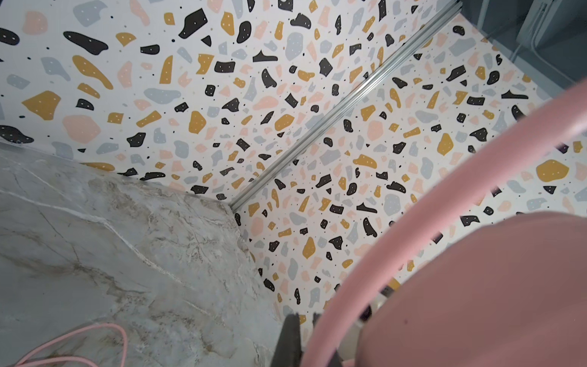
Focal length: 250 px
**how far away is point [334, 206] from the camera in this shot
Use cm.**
about 80.7 centimetres

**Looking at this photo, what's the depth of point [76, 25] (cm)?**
about 39.8 centimetres

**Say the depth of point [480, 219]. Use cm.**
about 64.4 centimetres

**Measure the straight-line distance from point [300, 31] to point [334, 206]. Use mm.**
about 468 millimetres

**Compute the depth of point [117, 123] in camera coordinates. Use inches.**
about 21.0 inches

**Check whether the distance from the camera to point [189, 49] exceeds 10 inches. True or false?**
true

